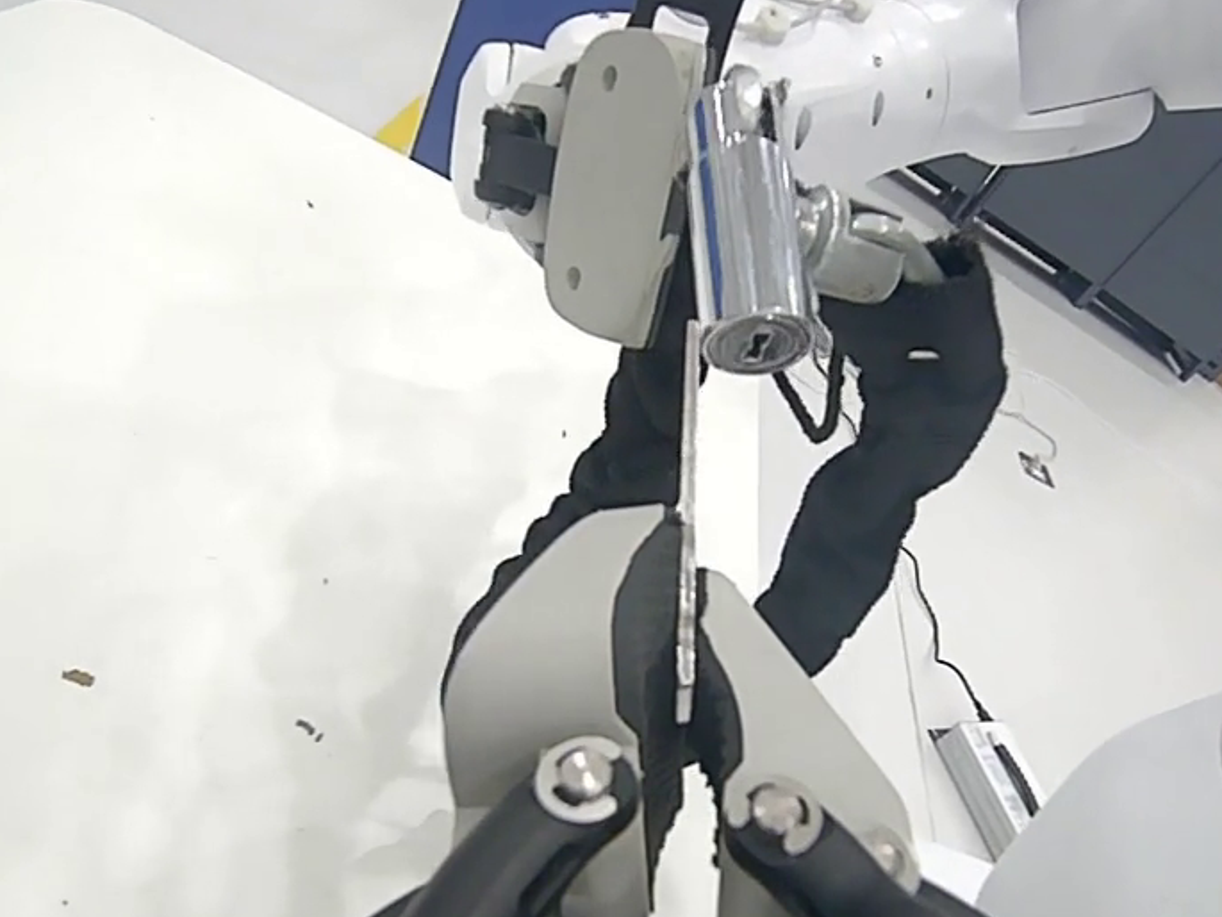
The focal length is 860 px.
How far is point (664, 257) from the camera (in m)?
0.173
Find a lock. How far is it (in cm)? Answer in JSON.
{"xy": [746, 218], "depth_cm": 13.4}
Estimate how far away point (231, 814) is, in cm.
30.0
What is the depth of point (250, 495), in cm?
39.4
